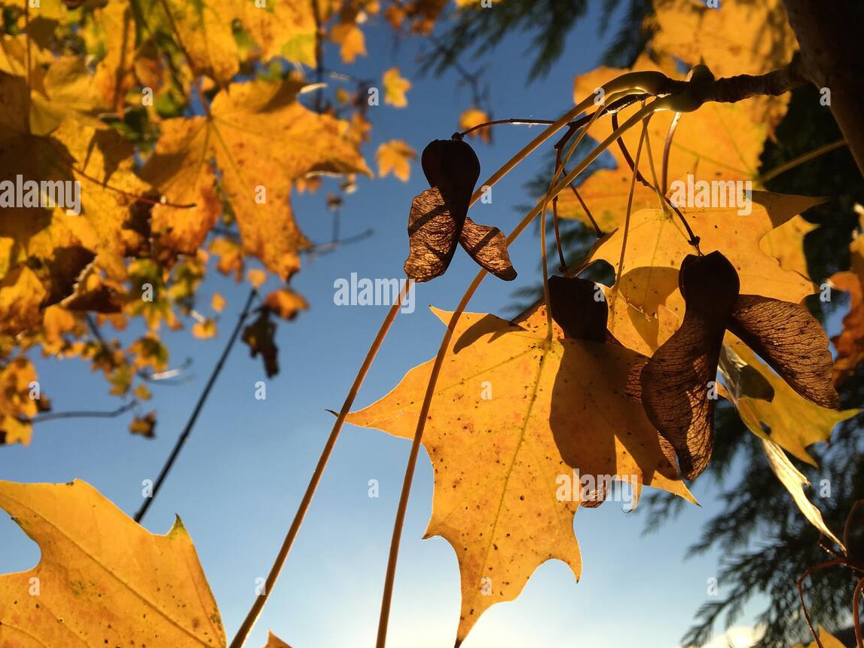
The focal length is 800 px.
<question>Can you measure the golden autumn leaf near (520, 446) to the maple seed pod near (451, 166)?
A. 6.7 cm B. 4.4 cm</question>
<answer>A.</answer>
<question>I want to know how far the maple seed pod near (451, 166) is from the camera.
A. 14.4 cm B. 10.3 cm</question>
<answer>A.</answer>
<question>depth of the golden autumn leaf near (520, 446)
A. 17.7 cm B. 37.9 cm</question>
<answer>A.</answer>
<question>Where along the depth axis is the winged maple seed near (700, 355), counting from the camera?
A. 26.9 cm B. 51.6 cm C. 7.3 cm D. 14.0 cm</question>
<answer>D.</answer>
